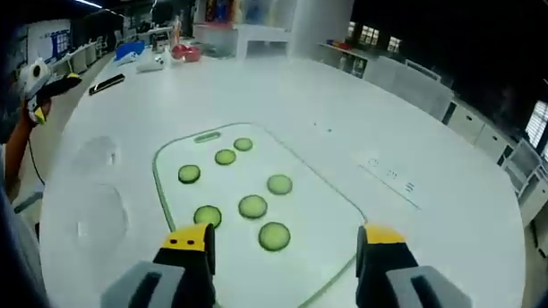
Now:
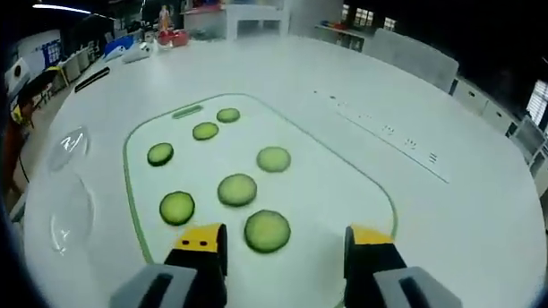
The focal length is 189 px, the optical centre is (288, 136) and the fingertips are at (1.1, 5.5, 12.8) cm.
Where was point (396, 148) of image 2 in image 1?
[377, 178]
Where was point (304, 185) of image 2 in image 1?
[302, 206]
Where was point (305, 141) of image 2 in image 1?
[304, 170]
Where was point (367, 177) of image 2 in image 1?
[351, 203]
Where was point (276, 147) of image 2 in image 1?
[281, 175]
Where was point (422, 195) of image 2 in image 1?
[394, 218]
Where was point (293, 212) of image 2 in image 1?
[294, 224]
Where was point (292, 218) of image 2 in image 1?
[292, 229]
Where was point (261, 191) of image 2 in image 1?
[270, 208]
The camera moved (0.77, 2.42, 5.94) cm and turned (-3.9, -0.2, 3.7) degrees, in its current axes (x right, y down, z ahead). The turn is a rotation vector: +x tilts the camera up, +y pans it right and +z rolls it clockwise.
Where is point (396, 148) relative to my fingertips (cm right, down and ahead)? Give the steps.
In image 1: (377, 178)
Lens distortion: too large to triangulate
Estimated depth ≈ 22.9 cm
Right of the camera ≈ 14.7 cm
Down from the camera ≈ 1.6 cm
From the fingertips = (right, down, depth) - fingertips = (14.7, 1.6, 22.9) - (1.1, 5.5, 12.8) = (13.6, -3.9, 10.1) cm
Would the fingertips close on that exact spot? no
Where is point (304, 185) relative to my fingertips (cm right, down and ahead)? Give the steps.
In image 1: (302, 206)
Lens distortion: small
With the camera's turn undone = (302, 206) rotated by (3.9, 0.2, -3.7) degrees = (306, 191)
Parallax in y = 191 - 185 = 6 px, too small to triangulate
Estimated depth ≈ 16.2 cm
Right of the camera = (x - centre x) · depth / focal length = (304 - 288) · 16.2 / 189 = 1.4 cm
Down from the camera = (y - centre y) · depth / focal length = (185 - 136) · 16.2 / 189 = 4.2 cm
From the fingertips = (right, down, depth) - fingertips = (1.4, 4.2, 16.2) - (1.1, 5.5, 12.8) = (0.3, -1.3, 3.4) cm
Would the fingertips close on that exact spot? no
